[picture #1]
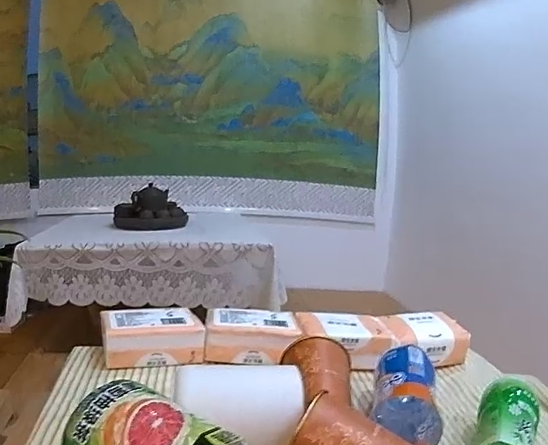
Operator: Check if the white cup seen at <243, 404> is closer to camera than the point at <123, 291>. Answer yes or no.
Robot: yes
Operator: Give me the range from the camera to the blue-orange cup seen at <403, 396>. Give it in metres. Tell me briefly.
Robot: I'd say 0.32 m.
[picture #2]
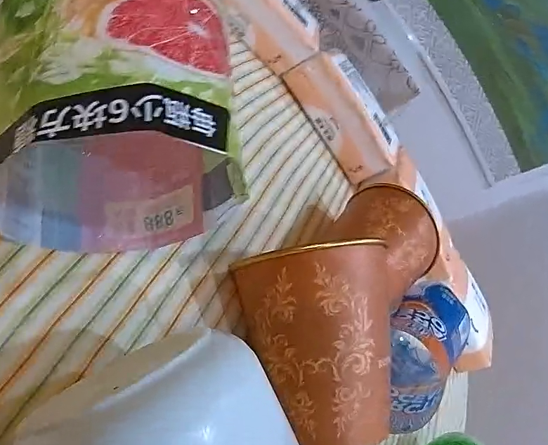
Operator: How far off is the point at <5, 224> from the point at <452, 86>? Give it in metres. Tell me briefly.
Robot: About 1.71 m apart.
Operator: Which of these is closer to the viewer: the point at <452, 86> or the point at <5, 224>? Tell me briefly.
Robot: Pretty sure it's the point at <5, 224>.
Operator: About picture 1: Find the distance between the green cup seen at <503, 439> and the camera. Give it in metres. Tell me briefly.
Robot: 0.27 m.
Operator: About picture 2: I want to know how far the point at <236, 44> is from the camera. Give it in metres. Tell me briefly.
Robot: Looks like 0.32 m.
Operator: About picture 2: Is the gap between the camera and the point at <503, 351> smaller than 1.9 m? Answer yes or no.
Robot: yes
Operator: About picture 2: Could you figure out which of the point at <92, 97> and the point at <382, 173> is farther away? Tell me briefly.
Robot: The point at <382, 173> is further away.
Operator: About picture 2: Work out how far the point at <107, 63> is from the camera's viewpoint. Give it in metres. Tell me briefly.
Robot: 0.09 m, roughly.
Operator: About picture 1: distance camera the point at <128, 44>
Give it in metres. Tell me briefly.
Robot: Close to 1.65 m.
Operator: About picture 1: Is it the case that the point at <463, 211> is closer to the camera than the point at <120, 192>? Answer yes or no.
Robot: yes
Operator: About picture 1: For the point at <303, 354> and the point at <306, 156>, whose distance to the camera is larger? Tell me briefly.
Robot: The point at <306, 156>.
